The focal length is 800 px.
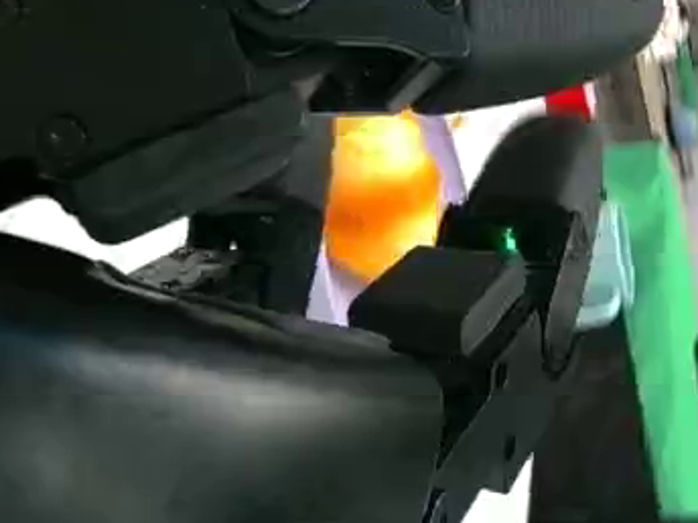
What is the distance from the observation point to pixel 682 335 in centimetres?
106.6

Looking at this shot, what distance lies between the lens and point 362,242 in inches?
13.14

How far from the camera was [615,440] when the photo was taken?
0.905 meters

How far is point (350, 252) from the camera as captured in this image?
0.337 meters

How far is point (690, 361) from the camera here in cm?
106.7

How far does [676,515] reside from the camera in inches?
30.99

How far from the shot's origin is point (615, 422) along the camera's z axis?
36.22 inches

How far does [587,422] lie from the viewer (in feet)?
3.068
